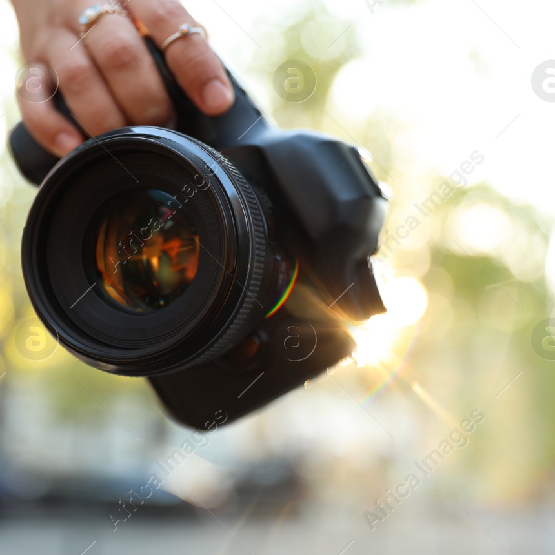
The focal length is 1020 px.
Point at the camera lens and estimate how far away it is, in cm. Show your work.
Location: (146, 253)
Edge pixels: (37, 195), (264, 315)
Span in pixels = sqrt((264 - 37)**2 + (315 - 195)**2) = 257 px
Real span ~ 8.5 cm
Distance = focal length * real span / span in pixels = 1020 * 8.5 / 257 = 33.7 cm
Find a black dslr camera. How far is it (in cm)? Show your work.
Location: (202, 255)
Edge pixels: (26, 230), (372, 276)
Span in pixels = sqrt((372 - 26)**2 + (276 - 230)**2) = 349 px
Real span ~ 12.0 cm
Distance = focal length * real span / span in pixels = 1020 * 12.0 / 349 = 35.1 cm
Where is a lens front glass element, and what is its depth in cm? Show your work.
Location: (145, 250)
Edge pixels: (144, 310), (148, 190)
Span in pixels = sqrt((148 - 144)**2 + (310 - 190)**2) = 120 px
Real span ~ 4.2 cm
Distance = focal length * real span / span in pixels = 1020 * 4.2 / 120 = 35.7 cm
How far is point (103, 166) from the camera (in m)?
0.341
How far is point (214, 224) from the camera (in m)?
0.320
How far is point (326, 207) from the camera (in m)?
0.345
